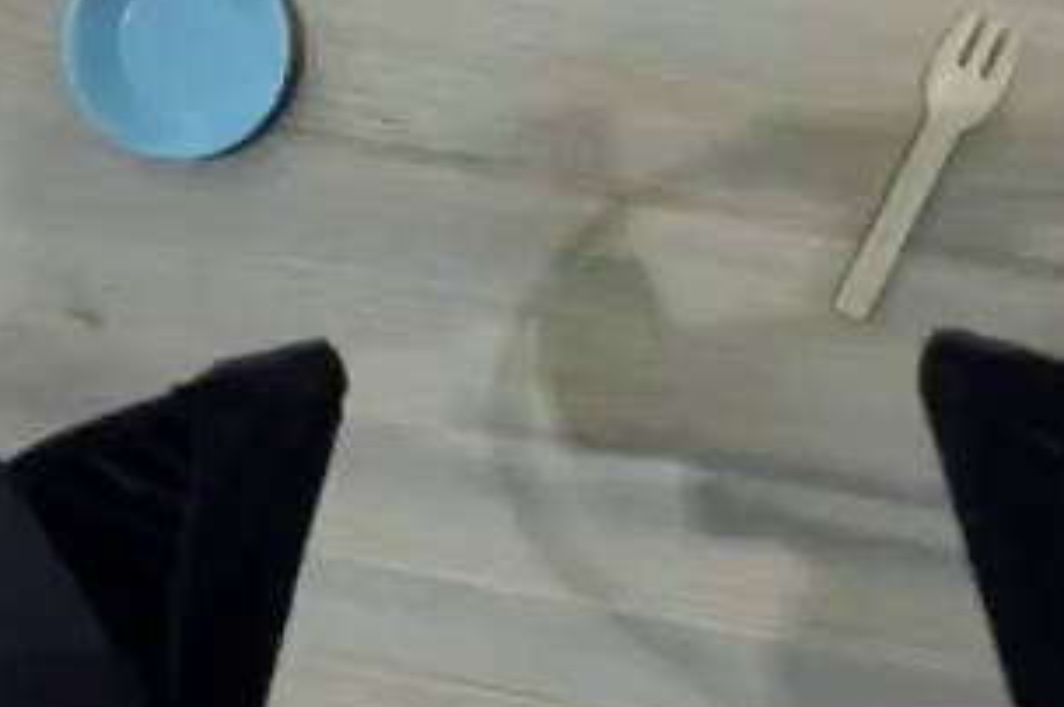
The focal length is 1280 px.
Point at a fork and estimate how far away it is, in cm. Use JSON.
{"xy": [929, 166], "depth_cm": 43.9}
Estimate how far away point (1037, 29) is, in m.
0.440
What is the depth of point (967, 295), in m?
0.446
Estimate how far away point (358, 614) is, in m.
0.461
